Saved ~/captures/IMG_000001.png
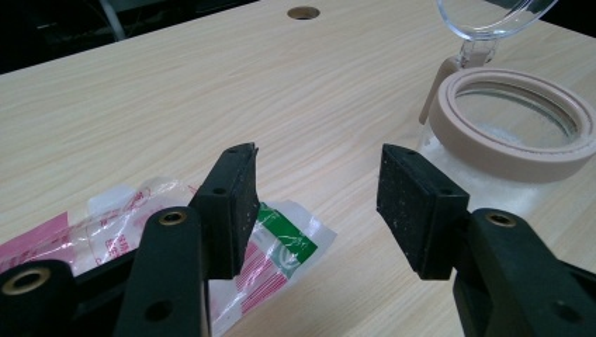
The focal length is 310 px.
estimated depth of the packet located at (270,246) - 6 inches.
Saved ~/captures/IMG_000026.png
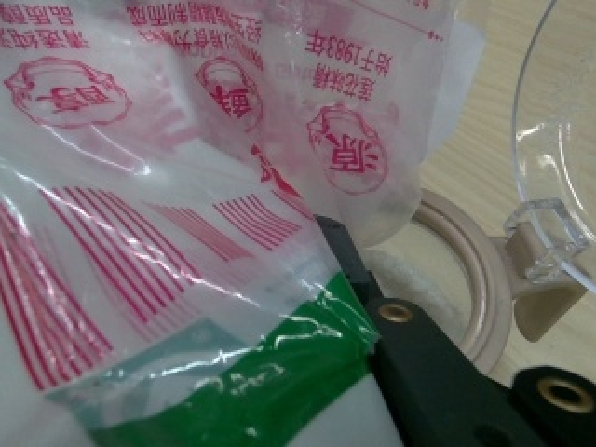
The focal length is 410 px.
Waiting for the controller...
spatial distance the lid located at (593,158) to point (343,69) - 8 inches.
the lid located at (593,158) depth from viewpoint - 10 inches.
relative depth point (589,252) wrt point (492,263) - 4 inches.
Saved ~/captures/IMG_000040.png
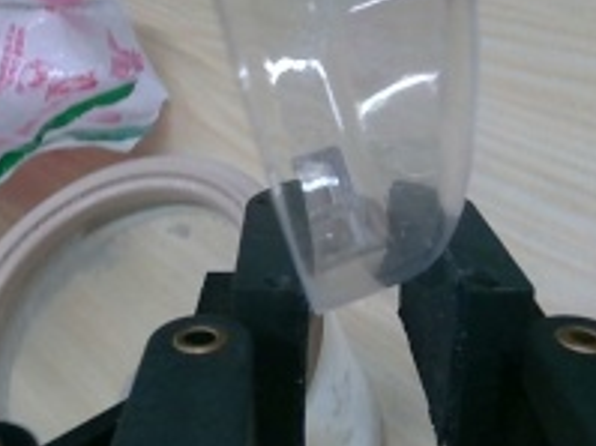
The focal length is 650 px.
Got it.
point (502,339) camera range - 3 inches.
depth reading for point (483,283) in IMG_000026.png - 5 inches.
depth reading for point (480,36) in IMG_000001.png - 7 inches.
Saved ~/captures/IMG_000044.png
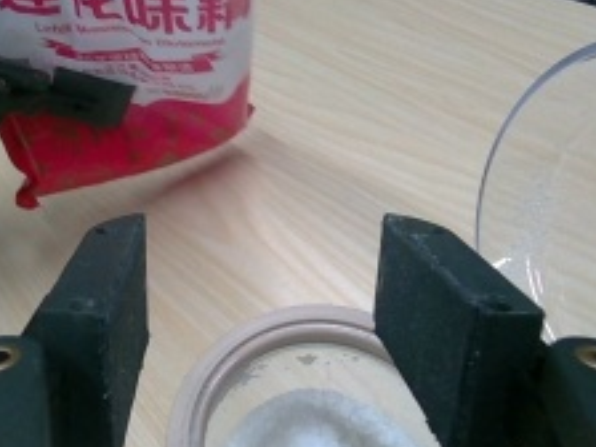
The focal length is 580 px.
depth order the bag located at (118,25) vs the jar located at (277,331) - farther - The bag.
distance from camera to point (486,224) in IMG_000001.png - 3 inches.
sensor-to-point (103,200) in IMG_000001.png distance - 9 inches.
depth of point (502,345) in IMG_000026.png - 4 inches.
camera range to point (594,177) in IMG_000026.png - 10 inches.
